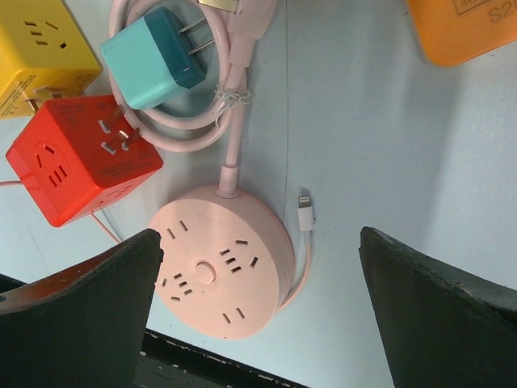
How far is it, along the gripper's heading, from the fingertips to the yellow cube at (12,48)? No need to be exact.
Roughly 10 cm.
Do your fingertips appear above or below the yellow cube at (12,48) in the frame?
Below.
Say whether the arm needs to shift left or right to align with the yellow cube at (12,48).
Left.
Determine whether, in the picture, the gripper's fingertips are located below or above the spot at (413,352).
Above.
